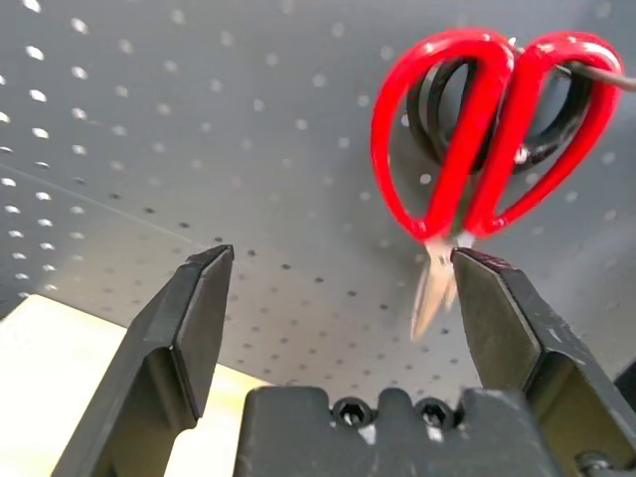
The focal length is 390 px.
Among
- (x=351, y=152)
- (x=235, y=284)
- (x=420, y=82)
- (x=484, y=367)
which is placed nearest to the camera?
(x=484, y=367)

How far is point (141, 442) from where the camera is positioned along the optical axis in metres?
0.071

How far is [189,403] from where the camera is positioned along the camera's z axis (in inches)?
3.48

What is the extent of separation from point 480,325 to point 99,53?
0.705 feet

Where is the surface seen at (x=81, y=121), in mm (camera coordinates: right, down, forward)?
(-134, -67, 221)

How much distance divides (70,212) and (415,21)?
0.241 metres

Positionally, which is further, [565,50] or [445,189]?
[445,189]

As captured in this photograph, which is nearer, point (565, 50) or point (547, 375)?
point (547, 375)

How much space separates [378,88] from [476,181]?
6.3cm

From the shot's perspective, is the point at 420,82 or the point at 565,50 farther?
the point at 420,82

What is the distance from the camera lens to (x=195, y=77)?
0.645ft

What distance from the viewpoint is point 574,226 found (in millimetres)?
210

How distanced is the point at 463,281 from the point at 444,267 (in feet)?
0.277

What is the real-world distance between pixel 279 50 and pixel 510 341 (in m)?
0.159

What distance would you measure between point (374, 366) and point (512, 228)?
150mm

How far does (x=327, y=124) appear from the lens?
20.0 centimetres

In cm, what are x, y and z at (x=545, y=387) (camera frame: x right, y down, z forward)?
(4.9, 3.1, 8.2)

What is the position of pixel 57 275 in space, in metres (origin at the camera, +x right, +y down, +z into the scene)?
(-0.201, 0.028, 0.301)

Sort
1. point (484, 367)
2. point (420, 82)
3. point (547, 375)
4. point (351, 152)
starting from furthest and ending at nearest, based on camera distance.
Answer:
point (351, 152)
point (420, 82)
point (484, 367)
point (547, 375)

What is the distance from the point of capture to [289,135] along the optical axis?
8.13 inches

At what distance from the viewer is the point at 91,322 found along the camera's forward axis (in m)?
0.321

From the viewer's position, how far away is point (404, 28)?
170 mm

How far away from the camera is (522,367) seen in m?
0.086
